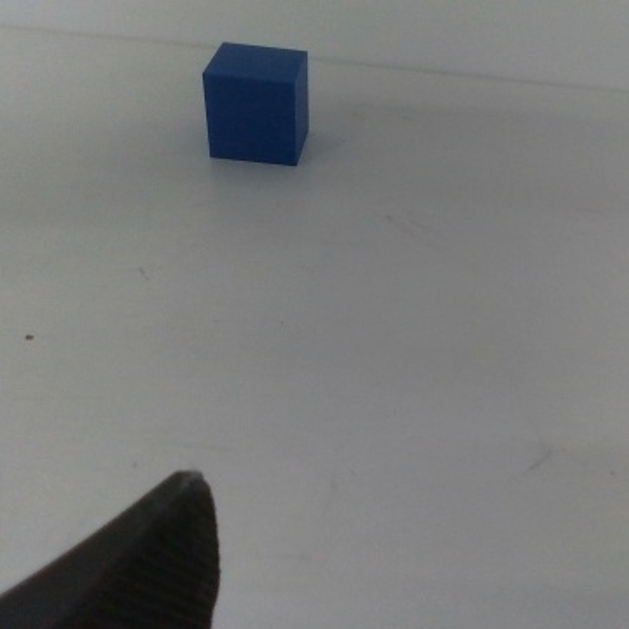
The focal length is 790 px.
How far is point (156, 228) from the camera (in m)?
0.41
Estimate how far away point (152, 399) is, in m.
0.32
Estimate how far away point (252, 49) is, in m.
0.47
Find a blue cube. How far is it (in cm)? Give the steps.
Pixel: (255, 76)
Opposite edges: (250, 159), (260, 48)
Span in the image = √((260 − 250)² + (159 − 48)²) = 111 px
Actual span ≈ 6.5 cm
Distance from the camera = focal length × actual span / span in the image = 790 × 6.5 / 111 = 46.3 cm
